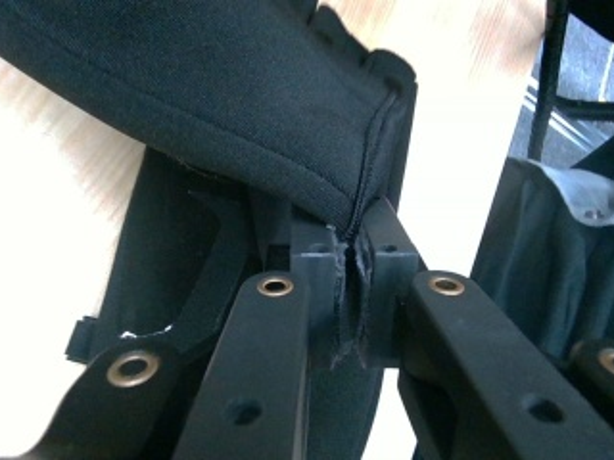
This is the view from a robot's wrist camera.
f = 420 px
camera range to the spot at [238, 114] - 9.9 centimeters.
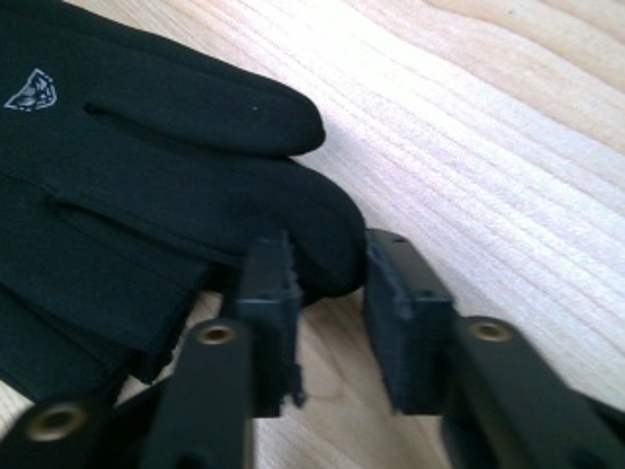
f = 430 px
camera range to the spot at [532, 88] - 12.9 centimeters.
